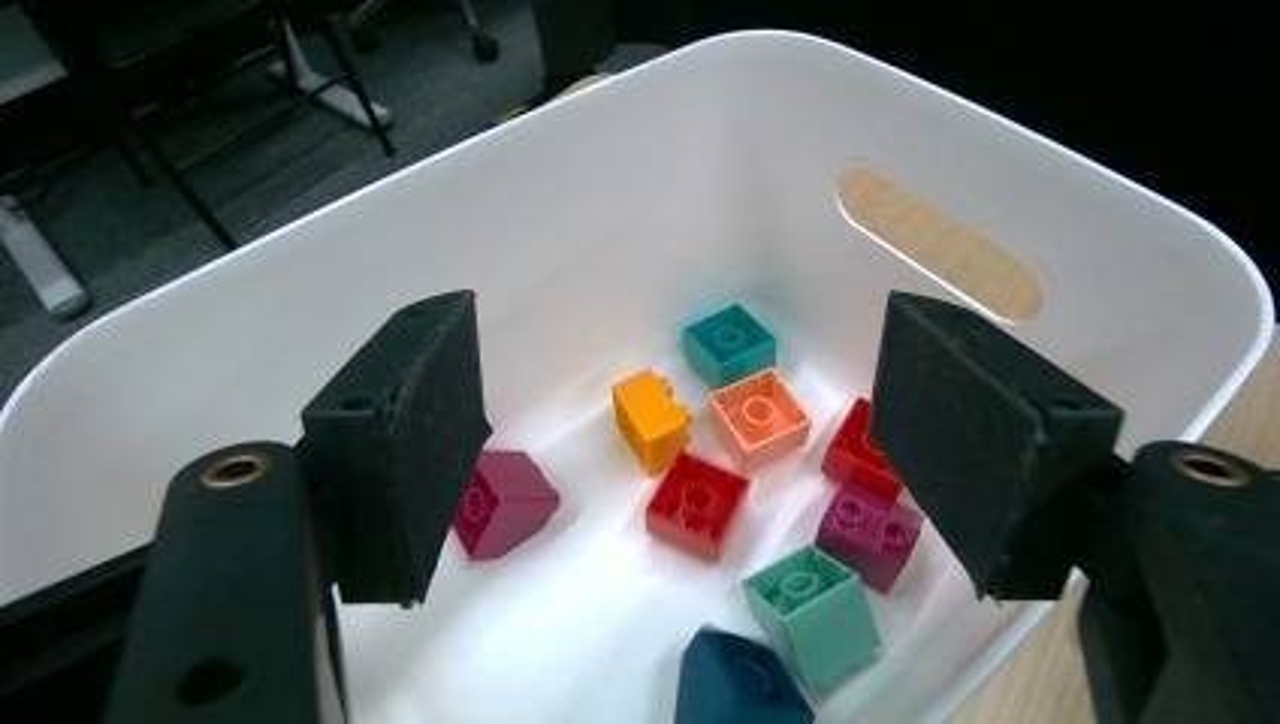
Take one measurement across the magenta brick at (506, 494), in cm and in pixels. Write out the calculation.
Physical size: about 4.1 cm
Edges: (458, 532), (539, 469)
Size in pixels = sqrt((539 - 458)^2 + (532 - 469)^2) = 103 px
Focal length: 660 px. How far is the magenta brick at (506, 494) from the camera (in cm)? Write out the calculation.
Distance from the camera = focal length * physical size / size in pixels = 660 * 4.1 / 103 = 26.3 cm
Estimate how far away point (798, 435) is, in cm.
27.2
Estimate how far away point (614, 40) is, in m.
1.453
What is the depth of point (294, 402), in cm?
20.8
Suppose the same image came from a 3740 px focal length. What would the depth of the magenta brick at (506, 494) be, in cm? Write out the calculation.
Distance from the camera = focal length * physical size / size in pixels = 3740 * 4.1 / 103 = 148.9 cm
